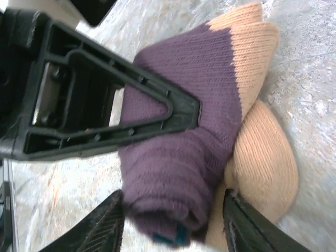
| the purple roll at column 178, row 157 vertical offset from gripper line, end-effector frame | 24mm up. |
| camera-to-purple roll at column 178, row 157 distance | 85mm. |
